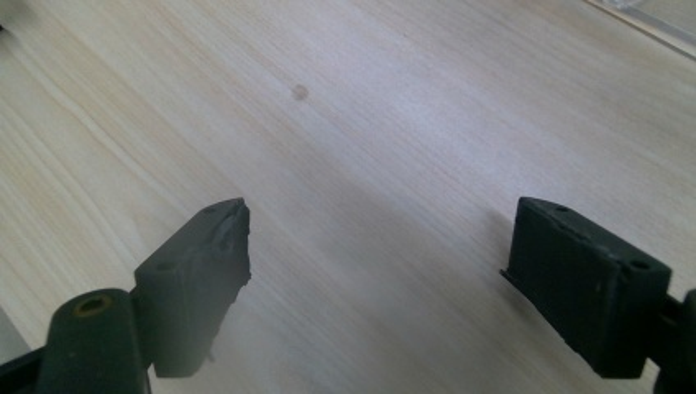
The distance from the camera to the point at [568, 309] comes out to 73 mm.
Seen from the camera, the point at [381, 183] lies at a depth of 123 mm.
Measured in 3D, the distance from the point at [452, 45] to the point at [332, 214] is 72 mm.
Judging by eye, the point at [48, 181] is 155 mm from the camera.
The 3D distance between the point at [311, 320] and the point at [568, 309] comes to 79 mm.
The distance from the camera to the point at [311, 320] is 123 mm.
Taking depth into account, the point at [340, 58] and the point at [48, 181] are 138 mm apart.
